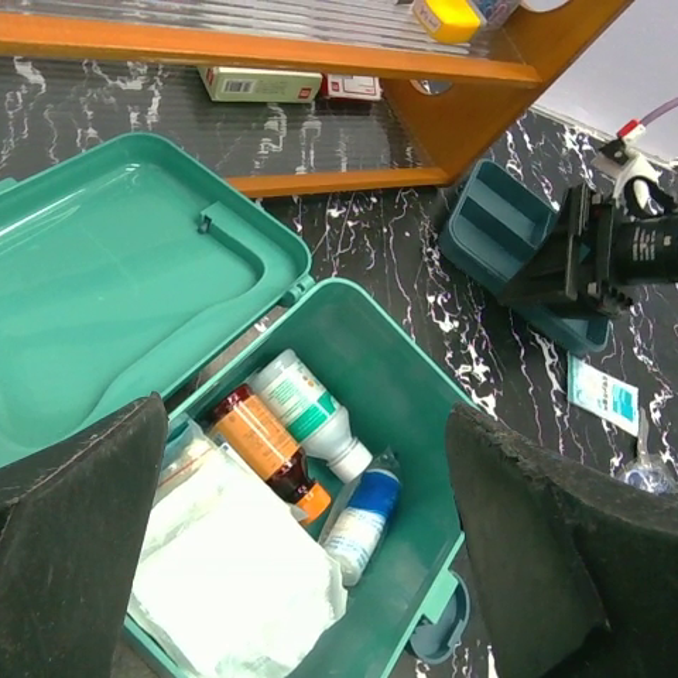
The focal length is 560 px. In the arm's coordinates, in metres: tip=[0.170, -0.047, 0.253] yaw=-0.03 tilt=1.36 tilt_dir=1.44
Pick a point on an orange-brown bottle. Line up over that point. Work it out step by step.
Orange-brown bottle: pixel (262, 447)
Where the gripper would land: (173, 507)
Error right in the image ~ 0.061 m
Error up in the image ~ 0.050 m
Image right, in the arm's axes = (cos(yaw), sin(yaw)) = (cos(-0.03), sin(-0.03)) = (1.000, -0.030)
Image up, in the arm's axes = (-sin(yaw), cos(yaw)) = (0.030, 1.000)
Move = error right * image right + error up * image up = 0.061 * (1.000, -0.030) + 0.050 * (0.030, 1.000) = (0.062, 0.048) m
Goal = tip + move = (0.170, -0.047) + (0.062, 0.048) = (0.232, 0.001) m
Distance to move = sqrt(0.062**2 + 0.048**2) = 0.078 m
Lined up already (within 0.02 m)? 0.078 >= 0.02, so no
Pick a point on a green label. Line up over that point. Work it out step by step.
Green label: pixel (308, 415)
Where the gripper would land: (173, 507)
Error right in the image ~ 0.093 m
Error up in the image ~ 0.076 m
Image right, in the arm's axes = (cos(yaw), sin(yaw)) = (cos(-0.03), sin(-0.03)) = (1.000, -0.030)
Image up, in the arm's axes = (-sin(yaw), cos(yaw)) = (0.030, 1.000)
Move = error right * image right + error up * image up = 0.093 * (1.000, -0.030) + 0.076 * (0.030, 1.000) = (0.095, 0.073) m
Goal = tip + move = (0.170, -0.047) + (0.095, 0.073) = (0.265, 0.026) m
Distance to move = sqrt(0.095**2 + 0.073**2) = 0.120 m
Lined up already (within 0.02 m)? 0.120 >= 0.02, so no
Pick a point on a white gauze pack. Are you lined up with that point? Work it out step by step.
White gauze pack: pixel (235, 581)
Where the gripper would land: (173, 507)
Error right in the image ~ 0.034 m
Error up in the image ~ -0.033 m
Image right, in the arm's axes = (cos(yaw), sin(yaw)) = (cos(-0.03), sin(-0.03)) = (1.000, -0.030)
Image up, in the arm's axes = (-sin(yaw), cos(yaw)) = (0.030, 1.000)
Move = error right * image right + error up * image up = 0.034 * (1.000, -0.030) + (-0.033) * (0.030, 1.000) = (0.033, -0.034) m
Goal = tip + move = (0.170, -0.047) + (0.033, -0.034) = (0.203, -0.081) m
Distance to move = sqrt(0.033**2 + (-0.034)**2) = 0.047 m
Lined up (within 0.02 m)? 0.047 >= 0.02, so no
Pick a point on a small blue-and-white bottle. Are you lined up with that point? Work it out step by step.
Small blue-and-white bottle: pixel (360, 514)
Where the gripper would land: (173, 507)
Error right in the image ~ 0.130 m
Error up in the image ~ 0.013 m
Image right, in the arm's axes = (cos(yaw), sin(yaw)) = (cos(-0.03), sin(-0.03)) = (1.000, -0.030)
Image up, in the arm's axes = (-sin(yaw), cos(yaw)) = (0.030, 1.000)
Move = error right * image right + error up * image up = 0.130 * (1.000, -0.030) + 0.013 * (0.030, 1.000) = (0.130, 0.009) m
Goal = tip + move = (0.170, -0.047) + (0.130, 0.009) = (0.300, -0.038) m
Distance to move = sqrt(0.130**2 + 0.009**2) = 0.130 m
Lined up (within 0.02 m)? 0.130 >= 0.02, so no
